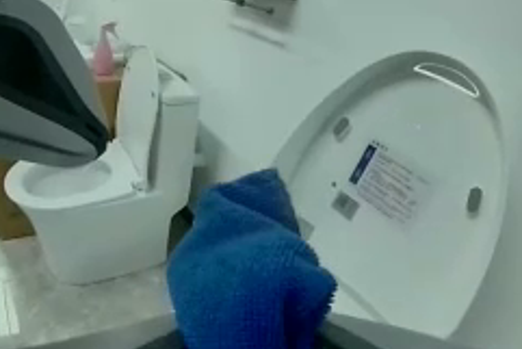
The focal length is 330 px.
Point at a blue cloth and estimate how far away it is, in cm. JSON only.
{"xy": [250, 287], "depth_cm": 7.5}
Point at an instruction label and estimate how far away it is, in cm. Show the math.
Pixel: (388, 183)
Edges: (358, 161), (419, 206)
Apparent span = sqrt((419 - 358)**2 + (206 - 161)**2) = 76 px
Real span ~ 13.7 cm
Depth = focal length * real span / apparent span = 330 * 13.7 / 76 = 59.5 cm
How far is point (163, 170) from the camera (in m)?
1.034
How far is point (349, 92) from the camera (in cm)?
60.0
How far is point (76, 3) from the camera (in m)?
3.260
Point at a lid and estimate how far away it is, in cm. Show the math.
Pixel: (137, 105)
Edges: (138, 48), (138, 187)
Apparent span = 187 - 48 = 139 px
Real span ~ 46.9 cm
Depth = focal length * real span / apparent span = 330 * 46.9 / 139 = 111.3 cm
